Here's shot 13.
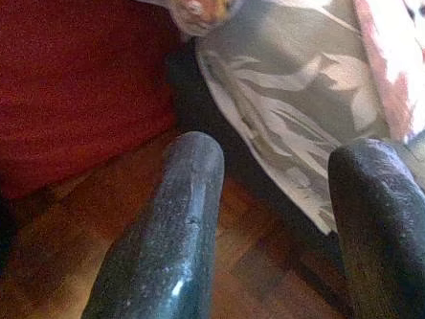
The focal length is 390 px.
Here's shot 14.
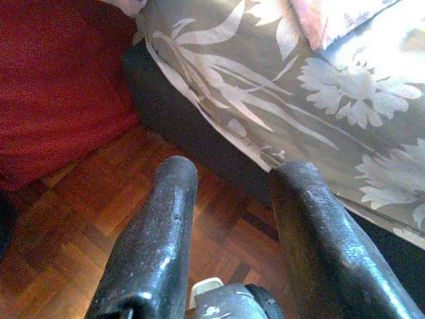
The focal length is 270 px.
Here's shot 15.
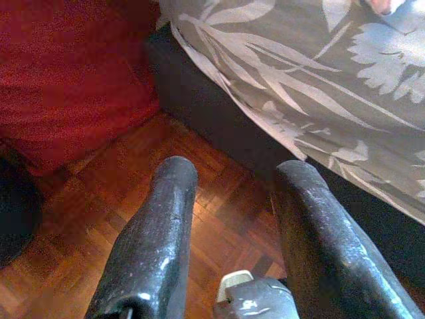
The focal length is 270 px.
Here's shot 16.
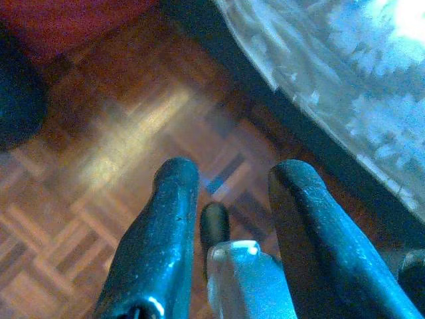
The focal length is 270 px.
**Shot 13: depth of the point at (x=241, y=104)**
roughly 43.4 cm

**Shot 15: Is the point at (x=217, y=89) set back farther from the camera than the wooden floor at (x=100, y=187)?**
no

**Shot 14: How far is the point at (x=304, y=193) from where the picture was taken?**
roughly 7.5 cm

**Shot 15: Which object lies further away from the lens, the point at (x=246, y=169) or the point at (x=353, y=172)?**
the point at (x=246, y=169)

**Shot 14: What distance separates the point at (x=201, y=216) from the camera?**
roughly 56.6 cm

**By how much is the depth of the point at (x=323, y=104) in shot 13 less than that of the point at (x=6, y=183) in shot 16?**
27.6 cm

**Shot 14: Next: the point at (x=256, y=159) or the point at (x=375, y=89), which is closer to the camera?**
the point at (x=375, y=89)

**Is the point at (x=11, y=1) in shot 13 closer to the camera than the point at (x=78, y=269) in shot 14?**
yes

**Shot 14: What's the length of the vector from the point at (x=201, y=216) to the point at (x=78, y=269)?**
roughly 25.5 cm

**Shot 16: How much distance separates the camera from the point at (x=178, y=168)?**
roughly 9.0 cm

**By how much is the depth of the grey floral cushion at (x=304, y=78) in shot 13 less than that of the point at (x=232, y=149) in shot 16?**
31.2 cm

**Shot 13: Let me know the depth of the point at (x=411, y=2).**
roughly 29.5 cm

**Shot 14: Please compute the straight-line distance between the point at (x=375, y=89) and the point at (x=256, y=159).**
roughly 19.6 cm

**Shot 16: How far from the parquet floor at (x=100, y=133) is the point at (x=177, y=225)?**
roughly 63.2 cm

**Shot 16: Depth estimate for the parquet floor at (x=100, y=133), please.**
roughly 63.4 cm

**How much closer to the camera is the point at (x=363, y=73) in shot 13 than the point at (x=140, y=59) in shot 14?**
13.3 cm

